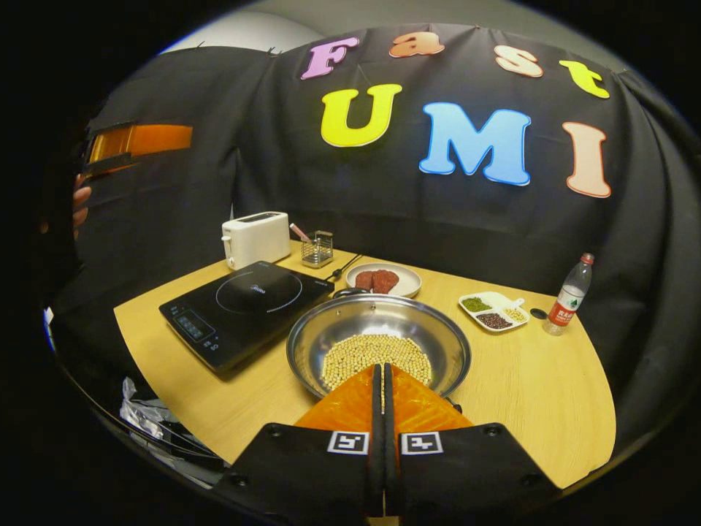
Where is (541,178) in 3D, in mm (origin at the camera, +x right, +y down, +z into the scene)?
(561, -301, 487)

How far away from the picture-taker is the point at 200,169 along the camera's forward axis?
0.943 metres

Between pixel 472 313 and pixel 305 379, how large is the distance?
1.341ft

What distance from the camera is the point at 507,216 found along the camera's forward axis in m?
0.588

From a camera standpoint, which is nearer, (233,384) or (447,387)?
(447,387)

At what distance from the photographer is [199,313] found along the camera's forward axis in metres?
0.371

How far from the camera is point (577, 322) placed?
0.389 meters

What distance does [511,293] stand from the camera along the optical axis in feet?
1.912

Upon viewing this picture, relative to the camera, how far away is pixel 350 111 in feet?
2.332

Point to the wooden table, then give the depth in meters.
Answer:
(542, 394), 0.228 meters

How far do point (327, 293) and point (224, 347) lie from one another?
10.07 inches

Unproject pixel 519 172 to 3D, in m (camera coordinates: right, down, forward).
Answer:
(0.495, -0.322, 0.520)

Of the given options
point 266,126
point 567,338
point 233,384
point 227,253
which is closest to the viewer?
point 233,384

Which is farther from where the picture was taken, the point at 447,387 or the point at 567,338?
the point at 567,338

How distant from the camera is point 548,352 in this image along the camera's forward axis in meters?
0.323

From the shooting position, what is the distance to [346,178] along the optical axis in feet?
2.660

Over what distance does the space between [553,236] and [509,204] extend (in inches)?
7.43

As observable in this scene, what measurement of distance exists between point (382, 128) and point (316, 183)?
1.142 feet
